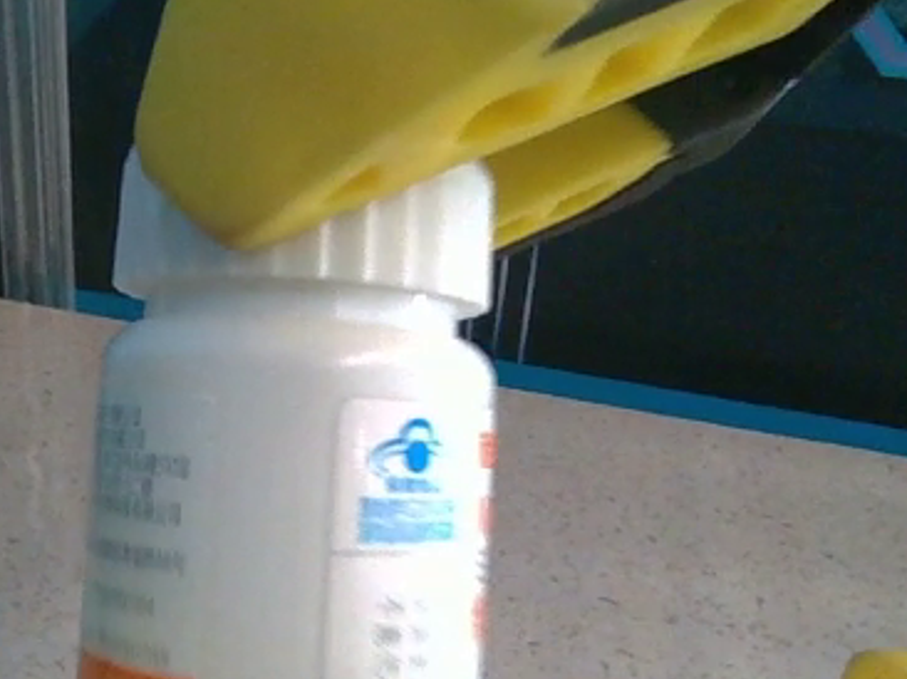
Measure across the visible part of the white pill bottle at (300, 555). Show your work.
True size ≈ 4.2 cm
Endpoints: (87, 544), (488, 565)
Size in the image = √((488 − 87)² + (565 − 544)²) = 402 px
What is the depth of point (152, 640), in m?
0.092
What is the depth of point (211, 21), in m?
0.087
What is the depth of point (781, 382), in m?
0.607
